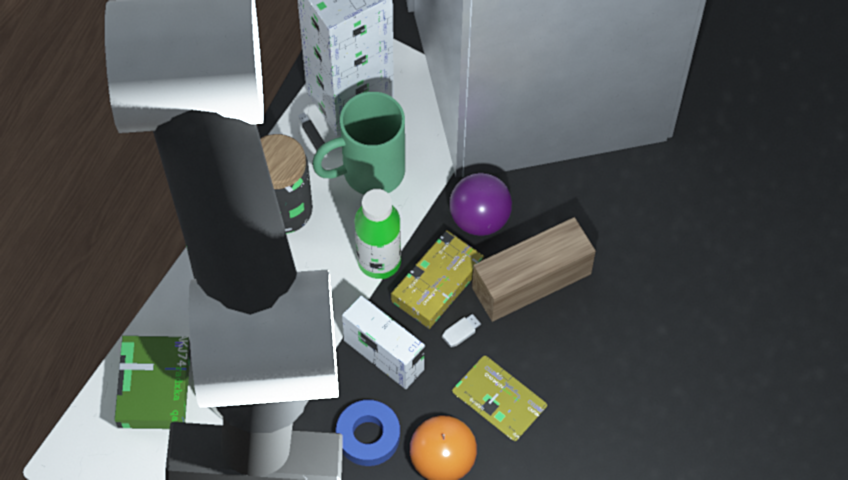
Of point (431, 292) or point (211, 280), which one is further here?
point (431, 292)

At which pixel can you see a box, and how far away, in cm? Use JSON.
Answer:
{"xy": [383, 342], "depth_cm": 194.4}

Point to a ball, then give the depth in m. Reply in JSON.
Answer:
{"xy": [480, 204], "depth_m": 2.020}

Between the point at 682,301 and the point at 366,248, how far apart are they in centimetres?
34.4

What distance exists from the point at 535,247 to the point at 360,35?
0.287m

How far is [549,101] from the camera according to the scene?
78.38 inches

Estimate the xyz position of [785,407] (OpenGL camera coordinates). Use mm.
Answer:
(376, -174, -1987)

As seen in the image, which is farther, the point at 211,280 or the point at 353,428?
the point at 353,428

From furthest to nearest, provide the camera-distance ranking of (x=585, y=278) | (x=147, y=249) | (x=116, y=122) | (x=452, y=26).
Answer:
(x=147, y=249)
(x=585, y=278)
(x=452, y=26)
(x=116, y=122)

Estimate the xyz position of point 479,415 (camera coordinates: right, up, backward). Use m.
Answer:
(0.058, -0.182, -1.981)

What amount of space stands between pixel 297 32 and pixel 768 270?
1.200m

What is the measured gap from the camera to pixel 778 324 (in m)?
2.029

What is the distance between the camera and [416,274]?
6.649 ft

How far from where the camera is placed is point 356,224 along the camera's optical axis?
1.970 meters

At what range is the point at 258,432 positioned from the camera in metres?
1.392

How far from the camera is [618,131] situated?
6.834 feet

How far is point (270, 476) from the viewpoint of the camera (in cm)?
146.0

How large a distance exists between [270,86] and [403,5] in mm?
828

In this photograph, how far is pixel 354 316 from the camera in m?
1.957
